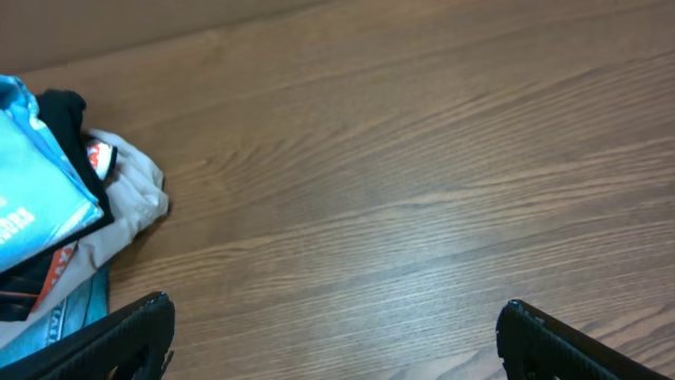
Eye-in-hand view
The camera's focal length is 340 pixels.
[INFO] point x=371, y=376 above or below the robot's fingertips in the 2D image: Below.
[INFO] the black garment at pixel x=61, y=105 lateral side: Left.
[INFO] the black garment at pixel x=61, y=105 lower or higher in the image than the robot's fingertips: Higher.
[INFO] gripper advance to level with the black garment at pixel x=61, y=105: 29.2 centimeters.
